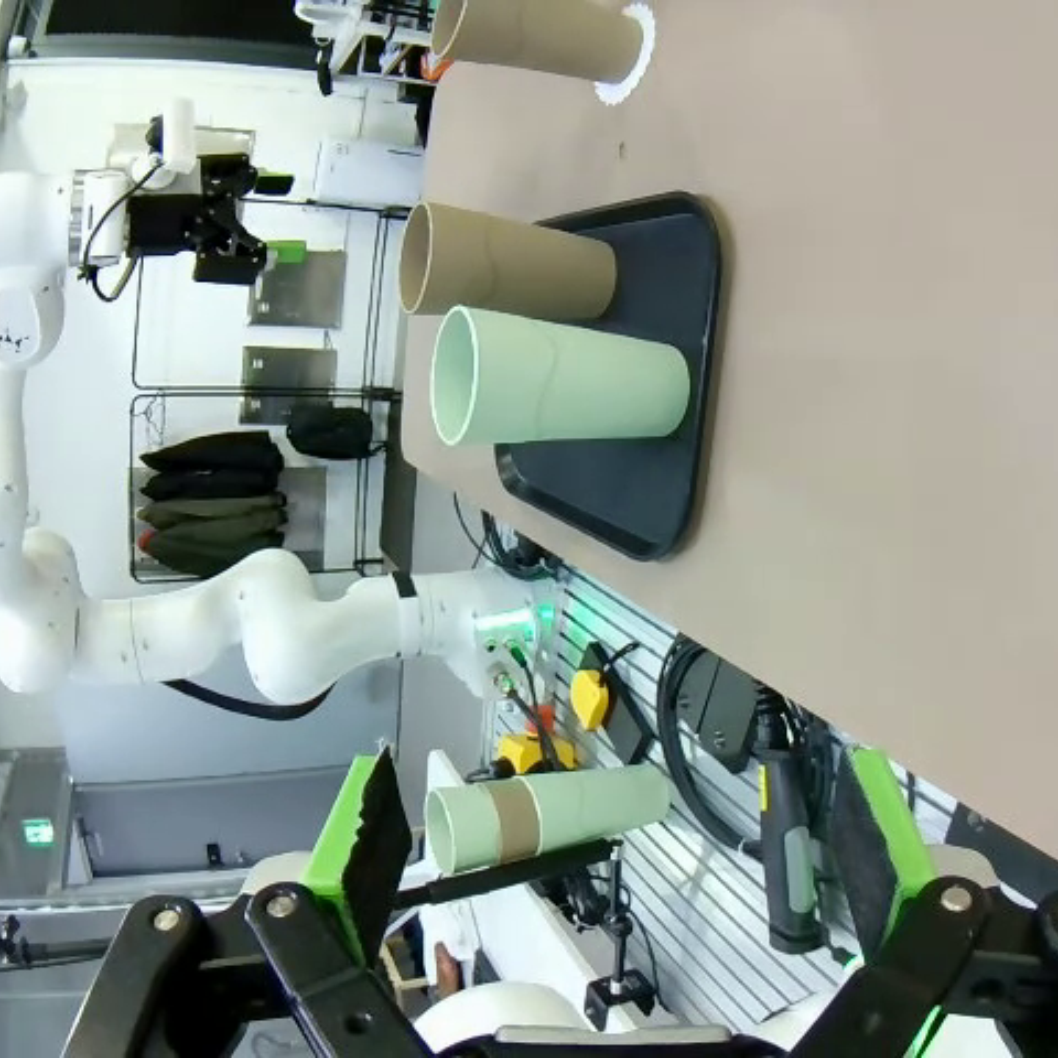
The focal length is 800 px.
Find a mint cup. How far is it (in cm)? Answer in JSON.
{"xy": [514, 380], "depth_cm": 45.8}
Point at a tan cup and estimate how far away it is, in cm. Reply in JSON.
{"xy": [470, 258], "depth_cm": 54.4}
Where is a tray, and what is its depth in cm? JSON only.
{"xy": [627, 494], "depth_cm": 60.9}
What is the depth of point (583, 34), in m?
0.54
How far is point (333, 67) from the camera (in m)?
2.85
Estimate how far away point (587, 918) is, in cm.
93.5
